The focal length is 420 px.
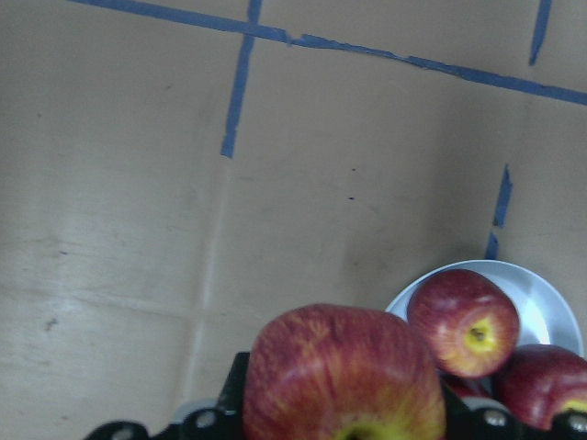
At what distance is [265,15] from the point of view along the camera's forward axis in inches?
13.40

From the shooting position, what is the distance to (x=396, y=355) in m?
0.12

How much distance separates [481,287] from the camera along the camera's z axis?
0.30 meters

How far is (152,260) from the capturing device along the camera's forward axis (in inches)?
13.89

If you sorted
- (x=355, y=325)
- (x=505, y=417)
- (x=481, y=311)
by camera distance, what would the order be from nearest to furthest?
(x=505, y=417) → (x=355, y=325) → (x=481, y=311)

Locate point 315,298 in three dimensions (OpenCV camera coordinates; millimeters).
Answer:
(19, 66, 360)

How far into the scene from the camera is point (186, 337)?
0.36 metres

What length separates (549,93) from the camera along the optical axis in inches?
13.87

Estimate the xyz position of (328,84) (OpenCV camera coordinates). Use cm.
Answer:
(2.9, -11.1, 34.6)

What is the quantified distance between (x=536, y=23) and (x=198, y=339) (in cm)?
38.7

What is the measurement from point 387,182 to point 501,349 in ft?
0.50

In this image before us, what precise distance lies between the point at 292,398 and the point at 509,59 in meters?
0.35

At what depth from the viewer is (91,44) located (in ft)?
1.11

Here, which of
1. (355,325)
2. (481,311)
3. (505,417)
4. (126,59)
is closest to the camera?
(505,417)

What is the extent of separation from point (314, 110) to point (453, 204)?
0.14m

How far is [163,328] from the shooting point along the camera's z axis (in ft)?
1.17

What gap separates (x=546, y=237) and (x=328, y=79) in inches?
9.03

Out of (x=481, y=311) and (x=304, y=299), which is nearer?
(x=481, y=311)

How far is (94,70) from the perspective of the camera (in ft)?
1.11

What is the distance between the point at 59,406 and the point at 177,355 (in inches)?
4.30

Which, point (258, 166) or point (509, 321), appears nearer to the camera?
point (509, 321)

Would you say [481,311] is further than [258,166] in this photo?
No

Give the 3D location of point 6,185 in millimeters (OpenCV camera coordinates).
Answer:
(-231, -28, 344)
